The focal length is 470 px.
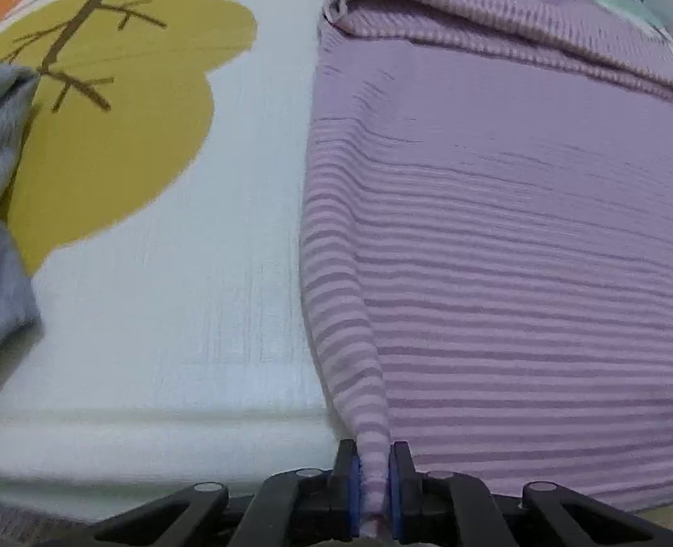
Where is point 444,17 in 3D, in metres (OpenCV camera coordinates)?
(0.089, -0.230, 0.365)

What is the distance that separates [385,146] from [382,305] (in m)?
0.108

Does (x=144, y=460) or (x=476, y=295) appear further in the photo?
(x=476, y=295)

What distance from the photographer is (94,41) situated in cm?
32.5

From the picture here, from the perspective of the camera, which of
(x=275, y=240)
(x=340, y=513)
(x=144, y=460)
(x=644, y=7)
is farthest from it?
(x=644, y=7)

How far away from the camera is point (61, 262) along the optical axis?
0.655 ft

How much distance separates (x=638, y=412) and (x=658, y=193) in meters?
0.173

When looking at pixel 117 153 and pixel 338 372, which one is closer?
pixel 338 372

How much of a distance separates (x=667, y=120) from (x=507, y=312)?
12.55 inches

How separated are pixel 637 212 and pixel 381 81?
0.183m

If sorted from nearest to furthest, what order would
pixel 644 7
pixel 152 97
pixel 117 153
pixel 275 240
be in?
pixel 275 240, pixel 117 153, pixel 152 97, pixel 644 7

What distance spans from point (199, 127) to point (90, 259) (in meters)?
0.101

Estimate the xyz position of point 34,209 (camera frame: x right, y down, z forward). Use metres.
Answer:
(-0.164, -0.040, 0.217)

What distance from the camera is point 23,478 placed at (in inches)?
5.56

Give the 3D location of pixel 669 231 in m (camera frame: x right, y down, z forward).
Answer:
(0.208, -0.034, 0.243)

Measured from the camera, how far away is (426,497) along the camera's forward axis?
9.3cm

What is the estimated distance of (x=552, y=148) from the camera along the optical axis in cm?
27.9

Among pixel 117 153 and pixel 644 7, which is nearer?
pixel 117 153

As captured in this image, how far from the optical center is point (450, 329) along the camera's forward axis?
185 millimetres

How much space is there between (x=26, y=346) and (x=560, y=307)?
24.1 centimetres

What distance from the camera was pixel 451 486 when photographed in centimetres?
8.8

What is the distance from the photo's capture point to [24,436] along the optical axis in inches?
5.93

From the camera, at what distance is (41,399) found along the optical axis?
0.161 m
